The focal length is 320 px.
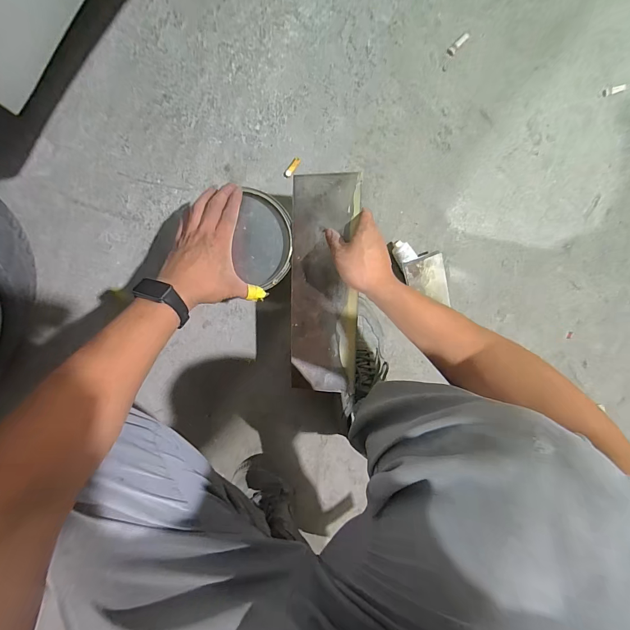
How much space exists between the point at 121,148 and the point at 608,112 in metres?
0.846

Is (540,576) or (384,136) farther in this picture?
(384,136)

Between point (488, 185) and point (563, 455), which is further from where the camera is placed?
point (488, 185)

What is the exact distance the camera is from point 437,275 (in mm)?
582

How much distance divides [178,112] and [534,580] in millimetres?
678

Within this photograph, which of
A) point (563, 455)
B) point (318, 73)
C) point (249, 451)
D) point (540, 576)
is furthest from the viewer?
point (249, 451)

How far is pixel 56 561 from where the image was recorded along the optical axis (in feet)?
0.948

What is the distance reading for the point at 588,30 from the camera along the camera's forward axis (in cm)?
55.1

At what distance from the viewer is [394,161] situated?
1.844ft

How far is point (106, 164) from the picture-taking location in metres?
0.527

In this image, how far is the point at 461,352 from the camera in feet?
1.093

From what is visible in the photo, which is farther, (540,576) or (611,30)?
(611,30)

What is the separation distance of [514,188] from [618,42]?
0.951ft

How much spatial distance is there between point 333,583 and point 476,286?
0.518 m

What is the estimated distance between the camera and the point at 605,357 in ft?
2.108

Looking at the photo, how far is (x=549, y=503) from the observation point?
15.4 centimetres

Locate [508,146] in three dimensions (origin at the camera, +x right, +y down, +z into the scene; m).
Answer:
(0.343, -0.299, 0.571)

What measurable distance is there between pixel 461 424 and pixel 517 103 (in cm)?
61.9

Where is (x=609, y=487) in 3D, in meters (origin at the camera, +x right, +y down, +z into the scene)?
(0.141, 0.083, 0.154)

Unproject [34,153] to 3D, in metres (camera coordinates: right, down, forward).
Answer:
(-0.447, -0.258, 0.514)

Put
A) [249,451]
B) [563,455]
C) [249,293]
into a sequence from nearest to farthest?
[563,455], [249,293], [249,451]

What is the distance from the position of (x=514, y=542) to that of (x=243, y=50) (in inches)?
27.18

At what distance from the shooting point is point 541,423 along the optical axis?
19.3cm
